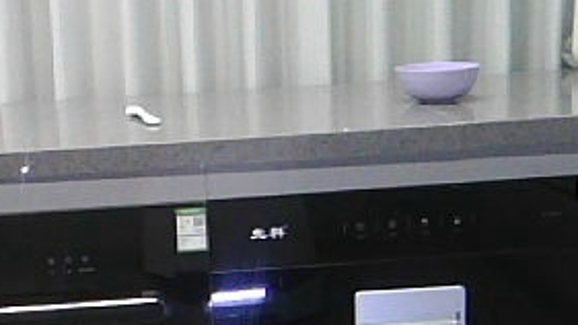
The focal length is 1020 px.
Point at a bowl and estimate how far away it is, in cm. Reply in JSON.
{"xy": [430, 79], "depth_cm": 161.7}
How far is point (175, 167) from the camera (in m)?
1.432
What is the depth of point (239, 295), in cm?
148.3
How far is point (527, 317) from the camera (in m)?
1.512
